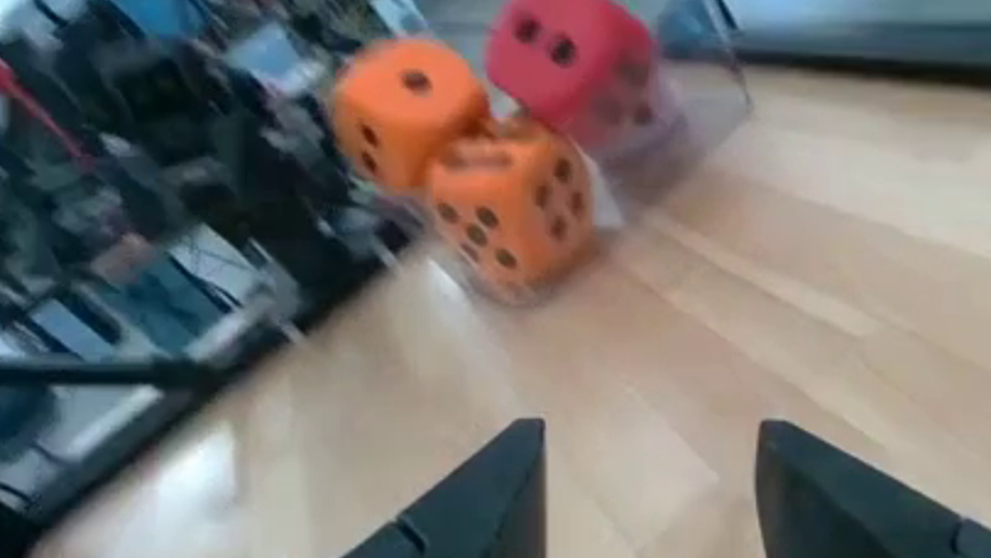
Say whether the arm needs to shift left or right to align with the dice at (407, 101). Left
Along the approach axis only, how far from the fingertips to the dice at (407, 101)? Approximately 0.425 metres
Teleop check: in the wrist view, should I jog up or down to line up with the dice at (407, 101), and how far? 0.008 metres up
